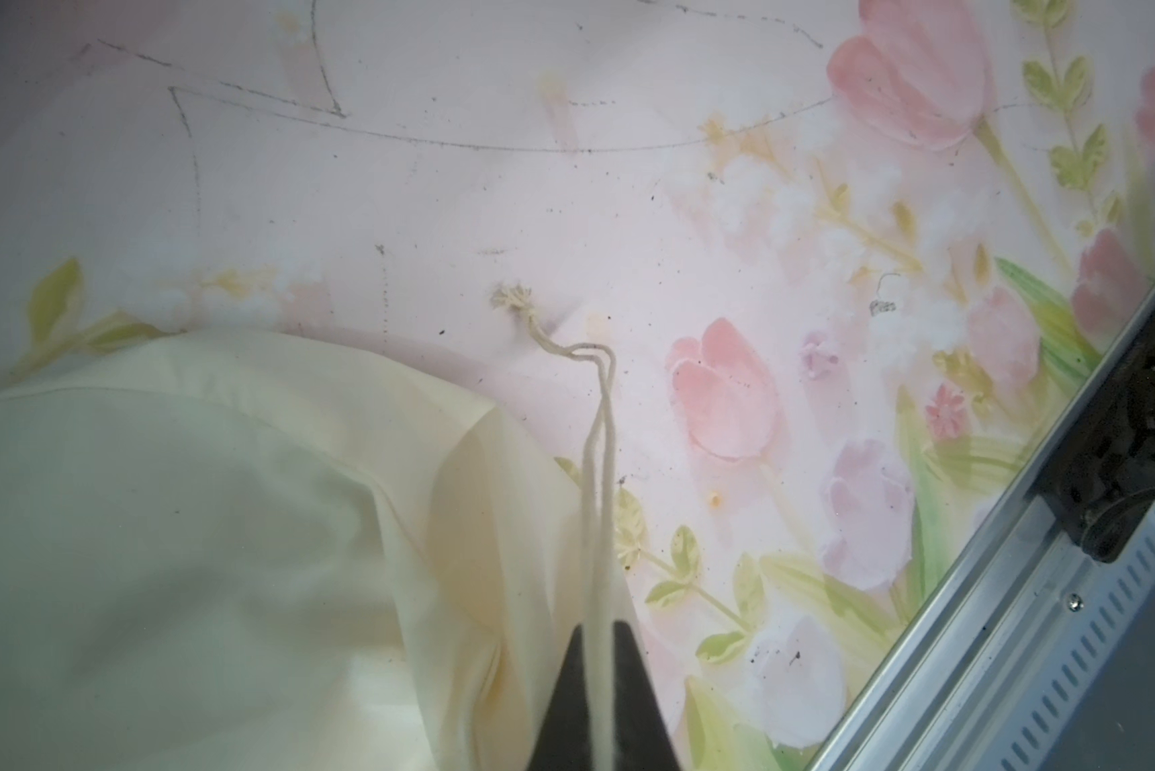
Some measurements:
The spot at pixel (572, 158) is 0 centimetres above the work surface.
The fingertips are 11 centimetres off the work surface.
